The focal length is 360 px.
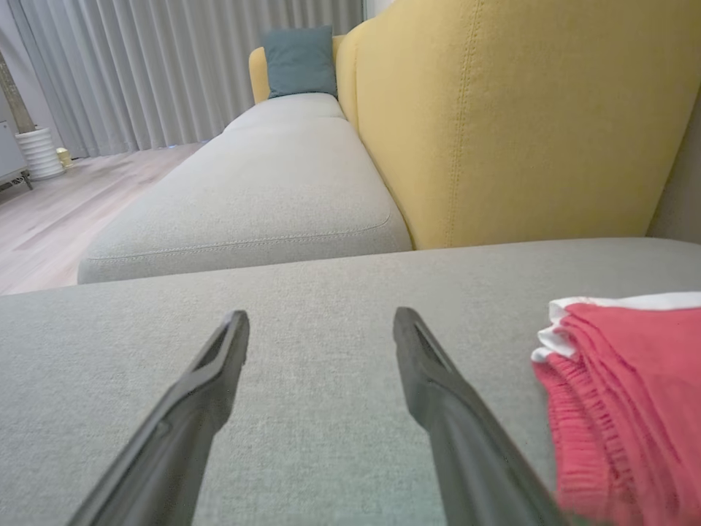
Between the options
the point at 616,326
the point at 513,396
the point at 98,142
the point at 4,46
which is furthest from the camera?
the point at 98,142

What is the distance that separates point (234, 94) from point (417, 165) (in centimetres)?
332.4

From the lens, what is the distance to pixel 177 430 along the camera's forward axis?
6.4 centimetres

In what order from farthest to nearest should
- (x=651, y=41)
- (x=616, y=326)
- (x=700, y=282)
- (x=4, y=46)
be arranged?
(x=4, y=46) > (x=651, y=41) > (x=700, y=282) > (x=616, y=326)

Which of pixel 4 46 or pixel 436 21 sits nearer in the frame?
pixel 436 21

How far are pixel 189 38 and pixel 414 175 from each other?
3440mm

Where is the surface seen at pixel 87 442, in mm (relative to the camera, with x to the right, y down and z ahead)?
(-152, 104, 185)

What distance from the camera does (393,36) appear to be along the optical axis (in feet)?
2.314

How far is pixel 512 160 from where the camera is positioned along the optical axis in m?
0.459

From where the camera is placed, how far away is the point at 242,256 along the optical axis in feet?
1.769

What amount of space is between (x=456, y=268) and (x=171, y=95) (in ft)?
12.261

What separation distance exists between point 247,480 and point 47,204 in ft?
8.877

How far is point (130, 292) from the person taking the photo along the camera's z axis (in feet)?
1.140

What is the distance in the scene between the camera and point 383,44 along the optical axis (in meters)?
0.824

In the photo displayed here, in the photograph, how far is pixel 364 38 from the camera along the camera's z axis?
122.2cm

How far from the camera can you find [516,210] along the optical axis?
489 millimetres

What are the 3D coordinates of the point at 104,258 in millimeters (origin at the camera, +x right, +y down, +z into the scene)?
(-392, -9, 538)

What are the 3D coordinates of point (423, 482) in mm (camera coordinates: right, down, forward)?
(34, 103, 165)

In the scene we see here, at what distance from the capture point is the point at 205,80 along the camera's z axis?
326.8cm

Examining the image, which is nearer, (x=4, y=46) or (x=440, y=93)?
(x=440, y=93)

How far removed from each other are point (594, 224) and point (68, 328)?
2.041ft

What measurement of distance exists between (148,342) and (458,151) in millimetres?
409

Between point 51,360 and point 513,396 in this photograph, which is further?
point 51,360
